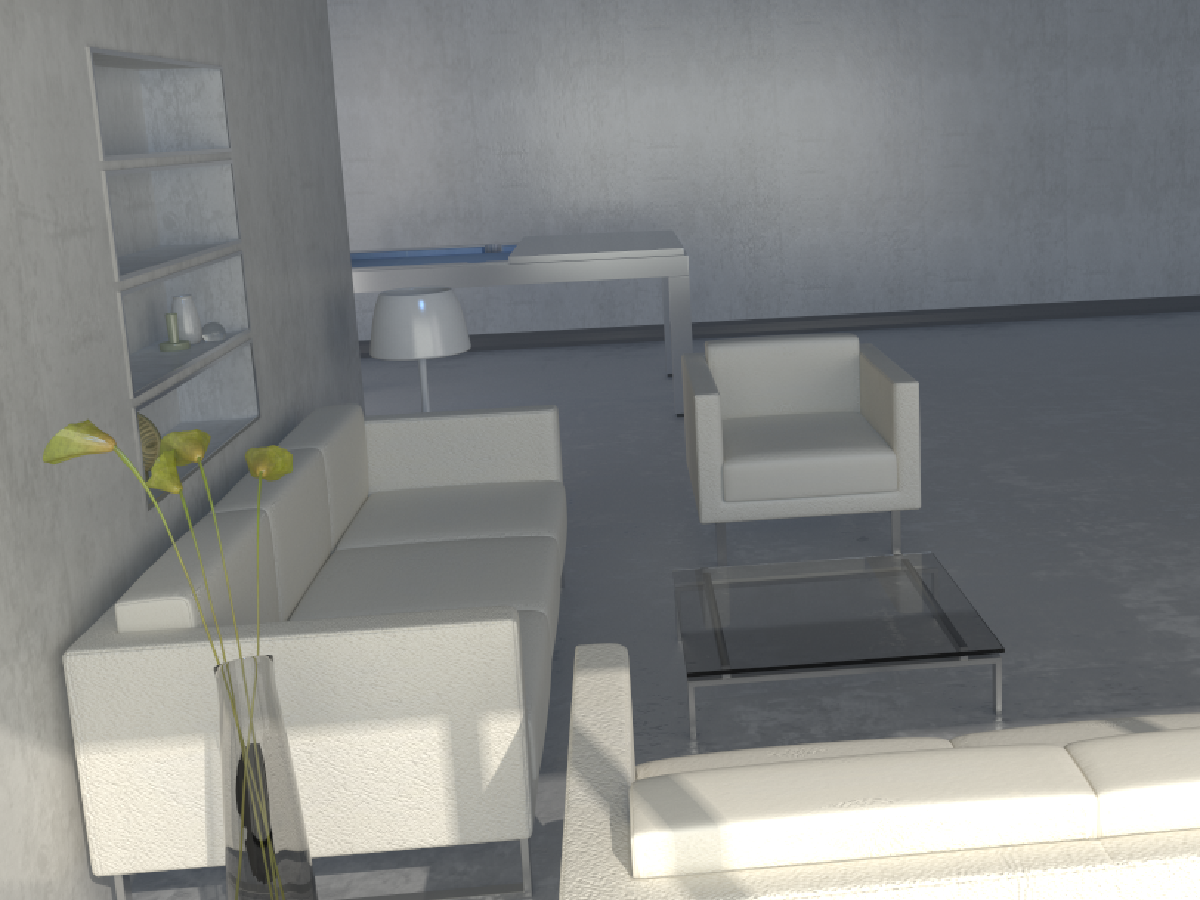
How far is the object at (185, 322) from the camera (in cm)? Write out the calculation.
Edges: (181, 294), (193, 344)
Real span ≈ 13.7 cm
Span in pixels = √((193 - 181)² + (344 - 294)²) = 51 px
Focal length ≈ 1310 px
Depth = focal length · real span / span in pixels = 1310 · 13.7 / 51 = 351.9 cm
